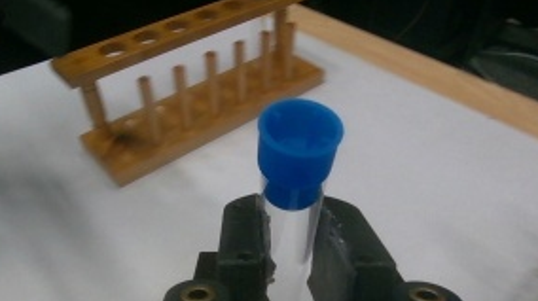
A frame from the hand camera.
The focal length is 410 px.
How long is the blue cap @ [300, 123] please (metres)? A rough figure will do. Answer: approx. 0.02 metres
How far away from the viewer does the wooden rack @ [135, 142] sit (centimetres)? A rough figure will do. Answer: approx. 34 centimetres
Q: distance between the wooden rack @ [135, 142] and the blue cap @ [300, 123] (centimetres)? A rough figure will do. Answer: approx. 30 centimetres
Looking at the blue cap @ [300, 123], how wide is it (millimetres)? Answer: approx. 12 millimetres
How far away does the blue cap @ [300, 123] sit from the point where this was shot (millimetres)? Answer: approx. 67 millimetres
